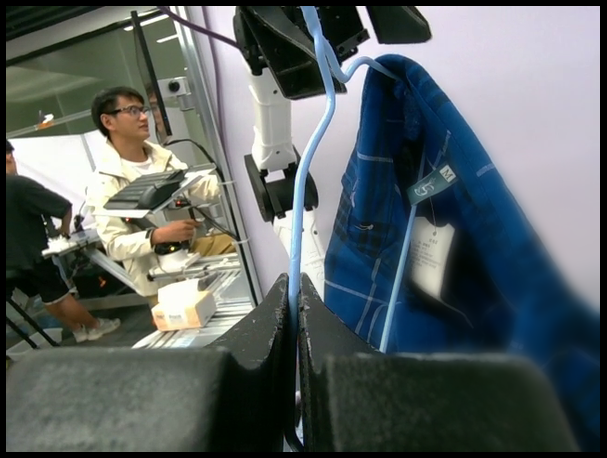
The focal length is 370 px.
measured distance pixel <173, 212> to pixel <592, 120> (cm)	90
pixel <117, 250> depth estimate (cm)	144
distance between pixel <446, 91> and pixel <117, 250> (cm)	130
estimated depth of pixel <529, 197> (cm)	71
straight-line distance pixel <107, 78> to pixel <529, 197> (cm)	388
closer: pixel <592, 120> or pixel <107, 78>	pixel <592, 120>
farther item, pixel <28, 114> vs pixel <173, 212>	pixel <28, 114>
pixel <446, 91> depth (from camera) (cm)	68
